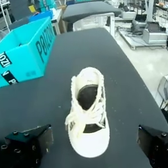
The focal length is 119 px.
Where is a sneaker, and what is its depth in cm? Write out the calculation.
Position in the image: (88, 117)
Edges: (68, 115), (105, 110)
Size in the image = sqrt((105 - 68)**2 + (115 - 110)**2) = 37 px
True size ~ 8.1 cm
Distance from the camera = focal length * true size / size in the image = 119 * 8.1 / 37 = 26.1 cm
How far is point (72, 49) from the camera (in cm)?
57.9
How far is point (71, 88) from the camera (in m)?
0.27
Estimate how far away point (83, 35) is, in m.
0.69
